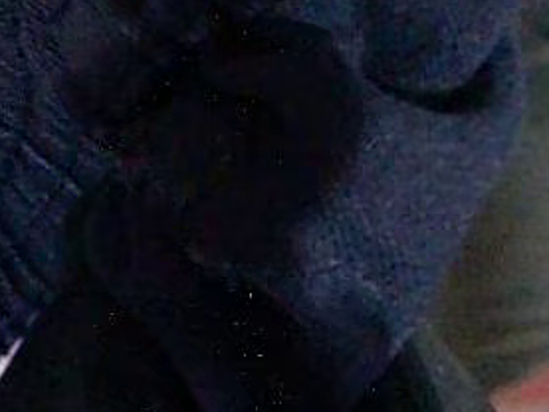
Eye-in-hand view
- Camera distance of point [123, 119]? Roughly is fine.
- The distance between the lens and point [123, 119] is 0.07 metres.
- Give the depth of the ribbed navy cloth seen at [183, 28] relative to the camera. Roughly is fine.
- The image puts the ribbed navy cloth seen at [183, 28] at a depth of 0.07 metres.
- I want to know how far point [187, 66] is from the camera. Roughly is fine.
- In camera coordinates, point [187, 66] has a depth of 0.07 metres.
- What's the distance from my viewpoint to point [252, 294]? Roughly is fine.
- The estimated depth of point [252, 294] from the camera is 0.06 metres.
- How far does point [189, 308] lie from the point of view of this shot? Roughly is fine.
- Point [189, 308] is at a depth of 0.06 metres.
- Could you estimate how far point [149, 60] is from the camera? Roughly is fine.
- From where the picture was taken, point [149, 60] is about 0.07 metres away.
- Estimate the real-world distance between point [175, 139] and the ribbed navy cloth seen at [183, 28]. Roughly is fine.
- The segment joining point [175, 139] and the ribbed navy cloth seen at [183, 28] has a length of 0.01 metres.
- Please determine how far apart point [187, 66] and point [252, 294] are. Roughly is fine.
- Taking depth into account, point [187, 66] and point [252, 294] are 0.02 metres apart.
